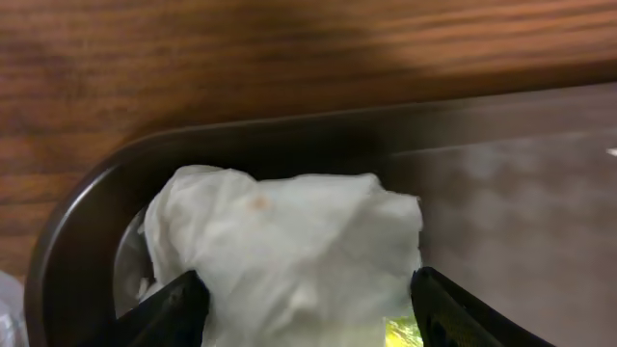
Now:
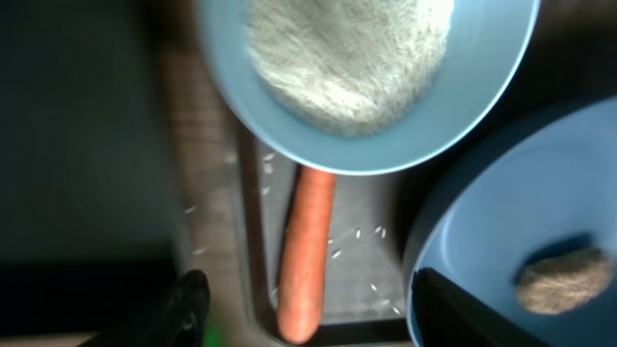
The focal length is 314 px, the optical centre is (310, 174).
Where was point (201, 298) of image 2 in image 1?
on the gripper
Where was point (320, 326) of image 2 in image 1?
out of view
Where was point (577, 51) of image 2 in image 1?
out of view
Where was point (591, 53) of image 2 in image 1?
out of view
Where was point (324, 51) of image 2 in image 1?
out of view
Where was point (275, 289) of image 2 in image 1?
out of view
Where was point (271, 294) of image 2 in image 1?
out of view
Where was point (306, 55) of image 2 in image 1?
out of view
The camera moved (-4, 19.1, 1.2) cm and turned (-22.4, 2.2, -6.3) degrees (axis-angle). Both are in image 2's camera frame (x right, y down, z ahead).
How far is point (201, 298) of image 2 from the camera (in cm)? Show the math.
In image 1: it moves with the camera, so can't triangulate
Estimated depth: about 9.1 cm
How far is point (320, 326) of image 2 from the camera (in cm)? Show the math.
In image 1: out of view, so can't triangulate
Estimated depth: about 23.8 cm
